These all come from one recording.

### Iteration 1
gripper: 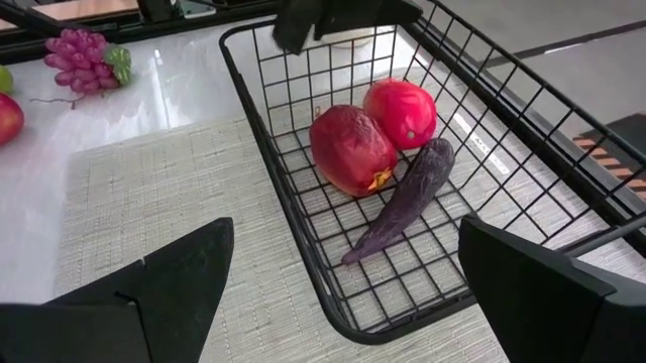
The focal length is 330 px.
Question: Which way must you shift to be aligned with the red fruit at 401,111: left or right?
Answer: right

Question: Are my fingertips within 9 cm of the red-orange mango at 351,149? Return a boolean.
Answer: False

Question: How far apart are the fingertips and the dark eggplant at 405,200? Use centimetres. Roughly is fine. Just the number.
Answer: 20

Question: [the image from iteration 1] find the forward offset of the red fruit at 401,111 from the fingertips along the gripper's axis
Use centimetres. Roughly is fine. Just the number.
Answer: 22


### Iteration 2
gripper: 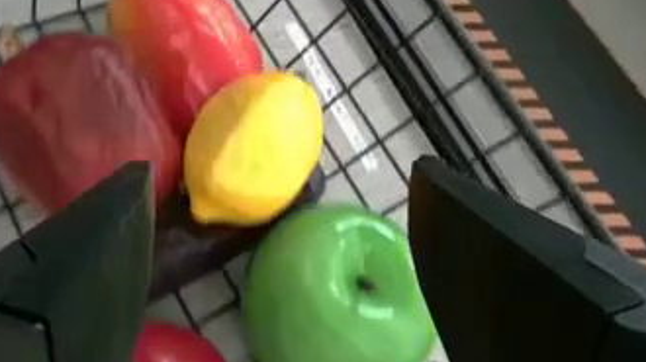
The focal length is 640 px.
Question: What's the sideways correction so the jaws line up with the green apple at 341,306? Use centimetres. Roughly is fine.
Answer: right by 3


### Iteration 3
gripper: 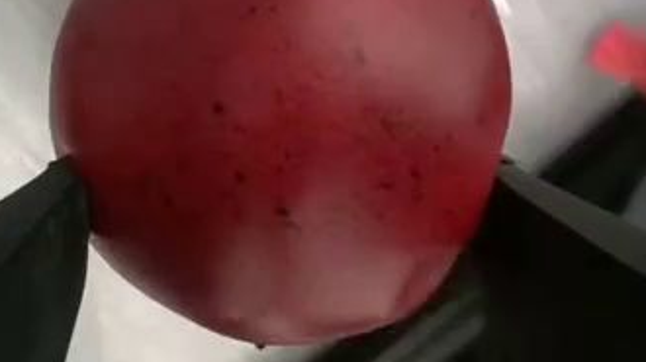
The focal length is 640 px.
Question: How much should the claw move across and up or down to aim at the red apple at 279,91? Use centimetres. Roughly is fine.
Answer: left by 1; up by 3

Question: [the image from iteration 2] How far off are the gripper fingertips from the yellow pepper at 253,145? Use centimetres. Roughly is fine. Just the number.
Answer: 14

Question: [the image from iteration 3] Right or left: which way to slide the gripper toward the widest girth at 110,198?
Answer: left

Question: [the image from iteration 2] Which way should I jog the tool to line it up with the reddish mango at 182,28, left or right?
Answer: left

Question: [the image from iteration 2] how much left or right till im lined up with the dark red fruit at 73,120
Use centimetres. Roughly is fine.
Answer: left by 7

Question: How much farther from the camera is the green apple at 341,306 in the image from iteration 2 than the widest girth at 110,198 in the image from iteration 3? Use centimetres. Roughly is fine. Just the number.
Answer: 14

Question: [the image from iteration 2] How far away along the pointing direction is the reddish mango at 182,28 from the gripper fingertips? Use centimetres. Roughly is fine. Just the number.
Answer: 18

